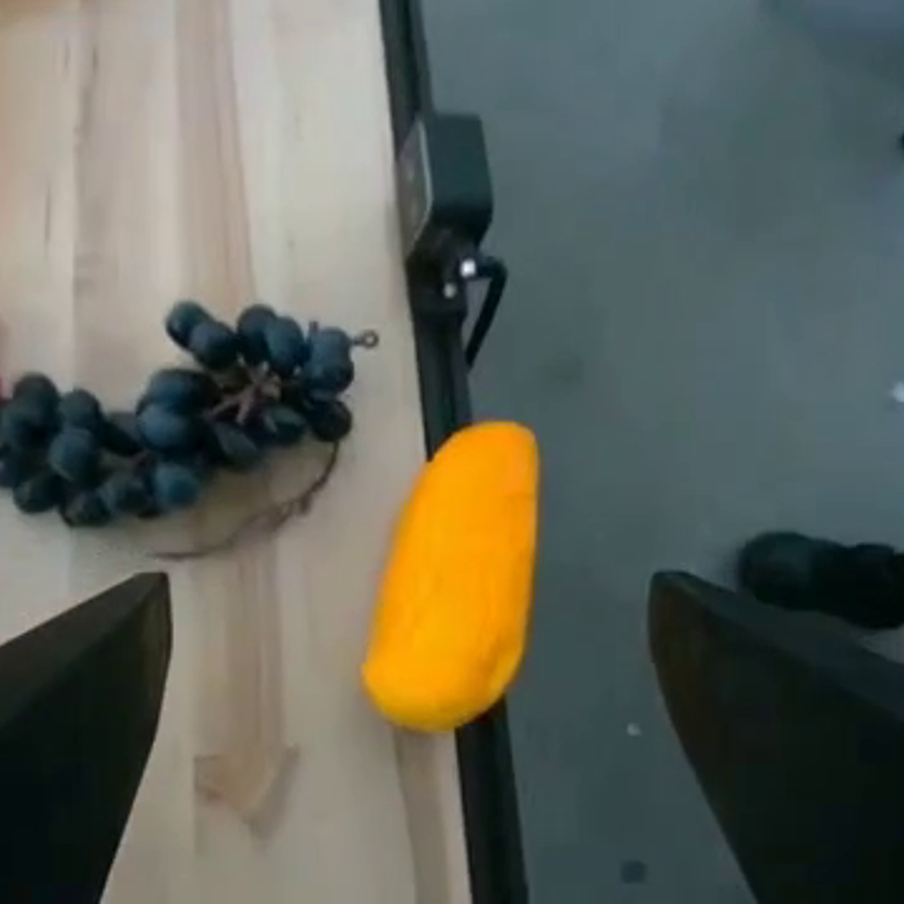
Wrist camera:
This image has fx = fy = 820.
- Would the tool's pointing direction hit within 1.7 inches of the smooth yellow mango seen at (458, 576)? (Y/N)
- N
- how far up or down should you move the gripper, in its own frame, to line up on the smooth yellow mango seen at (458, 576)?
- The gripper should go 0.075 metres down.
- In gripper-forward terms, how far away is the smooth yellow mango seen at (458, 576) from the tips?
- Roughly 0.147 metres ahead of the tips.
